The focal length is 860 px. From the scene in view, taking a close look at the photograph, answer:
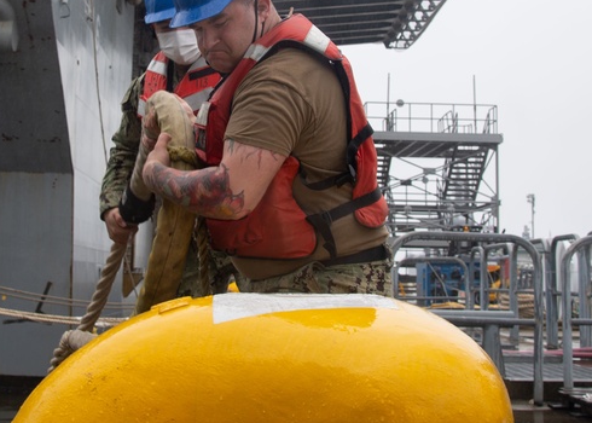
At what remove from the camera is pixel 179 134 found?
196 centimetres

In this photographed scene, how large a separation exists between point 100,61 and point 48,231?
2.79 m

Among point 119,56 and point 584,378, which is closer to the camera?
point 584,378

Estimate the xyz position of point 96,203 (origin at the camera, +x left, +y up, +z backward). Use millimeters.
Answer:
(2289, 88, -9678)

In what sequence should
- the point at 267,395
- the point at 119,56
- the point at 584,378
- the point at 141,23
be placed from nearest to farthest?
the point at 267,395 < the point at 584,378 < the point at 119,56 < the point at 141,23

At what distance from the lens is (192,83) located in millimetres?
3258

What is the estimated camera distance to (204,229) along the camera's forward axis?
212 cm

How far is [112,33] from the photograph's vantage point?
440 inches

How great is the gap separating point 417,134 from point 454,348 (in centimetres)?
2272

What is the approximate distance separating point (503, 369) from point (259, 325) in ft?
16.7

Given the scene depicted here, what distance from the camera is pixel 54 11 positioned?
7.41 metres

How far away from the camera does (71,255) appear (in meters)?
8.32

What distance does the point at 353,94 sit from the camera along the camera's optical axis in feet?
6.99

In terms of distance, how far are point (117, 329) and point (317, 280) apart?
868 mm

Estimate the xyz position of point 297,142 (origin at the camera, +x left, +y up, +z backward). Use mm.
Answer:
(-3, 166, -2043)

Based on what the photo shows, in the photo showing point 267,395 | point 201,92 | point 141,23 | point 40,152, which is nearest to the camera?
point 267,395

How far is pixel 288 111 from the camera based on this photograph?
1920 millimetres

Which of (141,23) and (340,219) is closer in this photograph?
(340,219)

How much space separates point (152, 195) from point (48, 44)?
19.4 feet

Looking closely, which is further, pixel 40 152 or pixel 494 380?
pixel 40 152

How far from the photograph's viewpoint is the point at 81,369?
1.39 meters

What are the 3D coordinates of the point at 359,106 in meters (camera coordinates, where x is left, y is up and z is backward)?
(-0.16, 0.26, -2.14)

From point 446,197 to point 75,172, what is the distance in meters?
19.0
